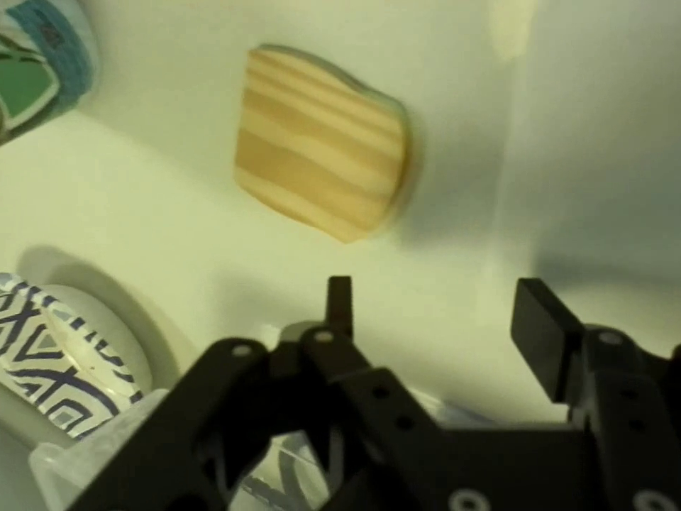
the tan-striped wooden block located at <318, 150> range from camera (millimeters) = 201
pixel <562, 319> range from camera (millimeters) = 139
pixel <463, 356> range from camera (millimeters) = 224
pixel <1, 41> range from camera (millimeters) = 191
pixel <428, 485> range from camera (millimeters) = 72
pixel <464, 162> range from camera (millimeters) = 180
